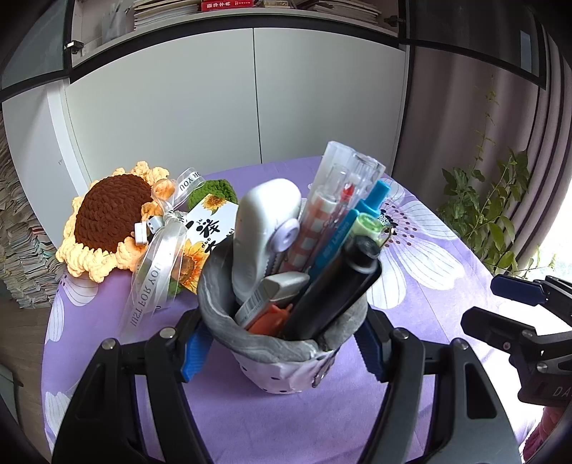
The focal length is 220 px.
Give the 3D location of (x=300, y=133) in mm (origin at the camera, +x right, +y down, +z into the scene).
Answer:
(38, -289, 591)

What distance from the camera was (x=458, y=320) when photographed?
158 mm

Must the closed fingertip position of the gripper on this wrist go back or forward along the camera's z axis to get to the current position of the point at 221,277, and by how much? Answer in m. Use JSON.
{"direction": "back", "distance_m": 0.040}

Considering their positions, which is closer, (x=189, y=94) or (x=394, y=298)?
(x=394, y=298)

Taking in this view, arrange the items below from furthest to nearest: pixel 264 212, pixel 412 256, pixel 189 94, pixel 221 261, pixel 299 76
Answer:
pixel 299 76
pixel 189 94
pixel 412 256
pixel 221 261
pixel 264 212

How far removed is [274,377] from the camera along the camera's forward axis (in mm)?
85

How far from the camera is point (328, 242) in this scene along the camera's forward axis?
0.261 ft

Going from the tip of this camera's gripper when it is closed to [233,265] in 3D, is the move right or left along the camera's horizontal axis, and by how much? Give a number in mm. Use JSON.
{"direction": "left", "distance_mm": 22}

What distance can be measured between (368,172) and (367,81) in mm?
676

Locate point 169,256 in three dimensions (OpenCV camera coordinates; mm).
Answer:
(-101, 20, 169)

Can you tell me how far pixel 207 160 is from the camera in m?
0.549

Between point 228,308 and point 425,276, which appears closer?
point 228,308

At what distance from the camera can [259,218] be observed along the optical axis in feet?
0.232

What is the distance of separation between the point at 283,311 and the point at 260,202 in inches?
1.63

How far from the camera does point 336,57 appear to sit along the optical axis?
1.492 ft

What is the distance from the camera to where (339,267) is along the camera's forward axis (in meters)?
0.062

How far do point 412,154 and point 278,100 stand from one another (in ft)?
1.819

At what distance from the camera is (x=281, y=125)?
0.556m

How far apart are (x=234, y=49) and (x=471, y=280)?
2.078ft

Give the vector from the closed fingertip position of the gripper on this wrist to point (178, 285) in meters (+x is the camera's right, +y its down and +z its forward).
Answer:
(-0.098, 0.012, 0.046)

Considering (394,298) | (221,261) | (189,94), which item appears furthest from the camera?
(189,94)

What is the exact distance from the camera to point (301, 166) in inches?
15.32

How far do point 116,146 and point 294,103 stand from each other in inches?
19.63

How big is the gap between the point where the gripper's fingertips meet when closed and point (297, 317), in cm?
5.7

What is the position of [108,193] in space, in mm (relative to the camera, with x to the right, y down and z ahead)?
(-215, -47, 195)

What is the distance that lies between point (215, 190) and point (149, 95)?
1.195 feet

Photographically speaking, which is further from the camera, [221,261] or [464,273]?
[464,273]
